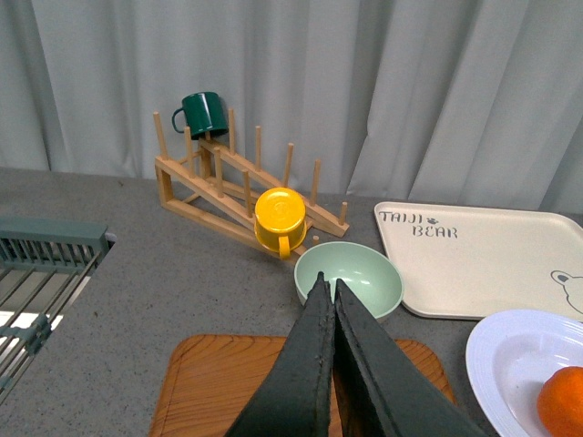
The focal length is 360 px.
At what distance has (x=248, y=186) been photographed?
1.708 feet

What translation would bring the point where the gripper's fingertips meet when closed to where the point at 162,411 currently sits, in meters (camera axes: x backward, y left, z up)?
(-0.246, 0.134, -0.163)

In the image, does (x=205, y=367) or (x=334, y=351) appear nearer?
(x=334, y=351)

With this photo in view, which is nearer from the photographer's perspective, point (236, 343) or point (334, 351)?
point (334, 351)

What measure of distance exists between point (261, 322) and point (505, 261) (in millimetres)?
421

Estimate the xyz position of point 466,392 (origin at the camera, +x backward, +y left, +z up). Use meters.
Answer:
(-0.399, -0.195, -0.187)

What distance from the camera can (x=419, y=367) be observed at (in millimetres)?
408

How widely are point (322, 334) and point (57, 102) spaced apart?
0.756 metres

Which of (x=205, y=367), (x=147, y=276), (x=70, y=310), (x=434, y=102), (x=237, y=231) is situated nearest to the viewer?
(x=205, y=367)

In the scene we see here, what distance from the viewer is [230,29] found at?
1.927ft

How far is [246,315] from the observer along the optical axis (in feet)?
1.533

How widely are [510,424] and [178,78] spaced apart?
2.201 feet

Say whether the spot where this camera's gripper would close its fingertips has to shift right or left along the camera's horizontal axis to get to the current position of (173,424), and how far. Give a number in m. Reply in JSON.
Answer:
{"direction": "left", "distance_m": 0.120}

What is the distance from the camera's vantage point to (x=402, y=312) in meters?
0.490

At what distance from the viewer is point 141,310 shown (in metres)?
0.462

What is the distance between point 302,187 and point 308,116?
0.472ft

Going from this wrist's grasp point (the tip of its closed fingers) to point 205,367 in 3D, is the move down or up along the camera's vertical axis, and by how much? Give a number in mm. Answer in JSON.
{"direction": "down", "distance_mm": 136}

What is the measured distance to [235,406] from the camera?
0.357 metres

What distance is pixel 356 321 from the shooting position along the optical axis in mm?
80

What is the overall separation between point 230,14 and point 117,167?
0.374 metres

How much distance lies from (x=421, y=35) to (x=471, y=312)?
423 mm

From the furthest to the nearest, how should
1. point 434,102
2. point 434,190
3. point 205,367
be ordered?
point 434,190 → point 434,102 → point 205,367

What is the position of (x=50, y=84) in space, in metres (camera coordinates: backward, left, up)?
(-0.659, 0.440, 0.256)

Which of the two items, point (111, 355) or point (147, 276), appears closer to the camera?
point (111, 355)

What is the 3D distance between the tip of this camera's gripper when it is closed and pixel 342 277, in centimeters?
41.9

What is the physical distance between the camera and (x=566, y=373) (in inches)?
14.02

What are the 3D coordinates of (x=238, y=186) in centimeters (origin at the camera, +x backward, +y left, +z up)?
(-70.7, 10.2, 7.3)
